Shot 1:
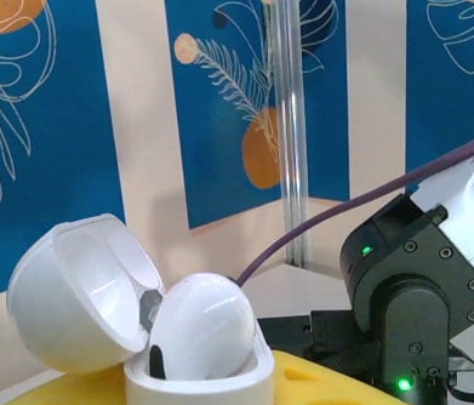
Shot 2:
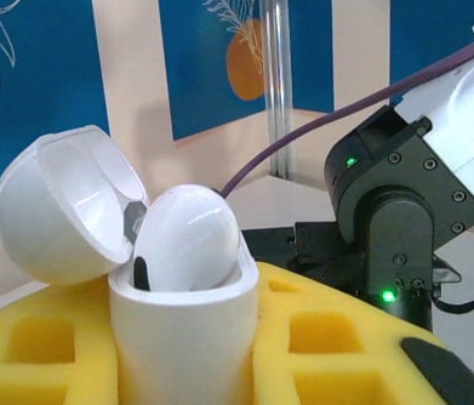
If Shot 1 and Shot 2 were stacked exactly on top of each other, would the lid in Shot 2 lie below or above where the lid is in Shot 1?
above

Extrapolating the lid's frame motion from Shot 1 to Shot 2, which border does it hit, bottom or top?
top

